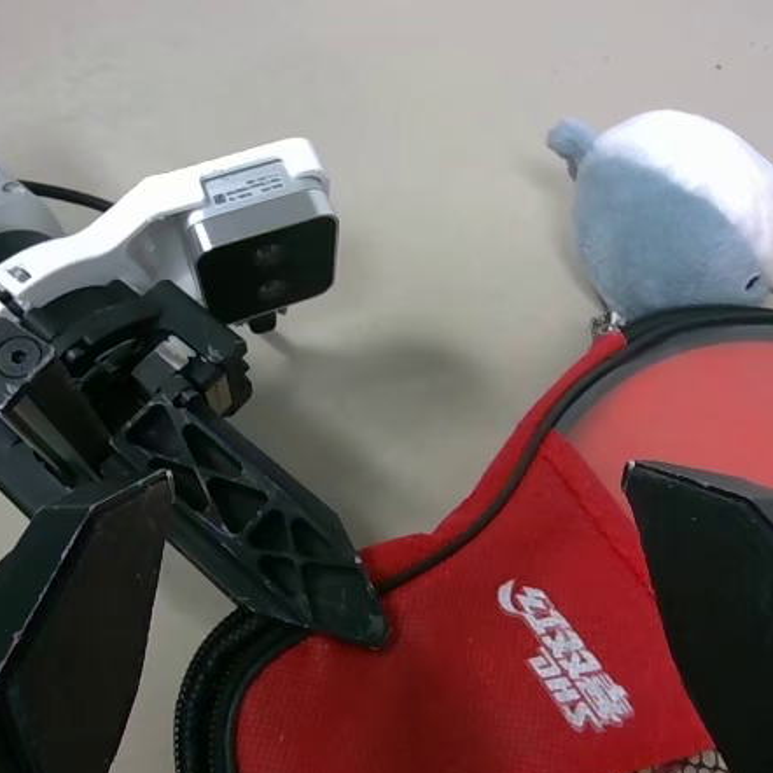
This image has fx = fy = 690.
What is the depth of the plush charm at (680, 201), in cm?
21.9
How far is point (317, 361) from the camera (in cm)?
24.4
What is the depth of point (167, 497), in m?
0.097
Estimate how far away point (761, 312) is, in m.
0.219
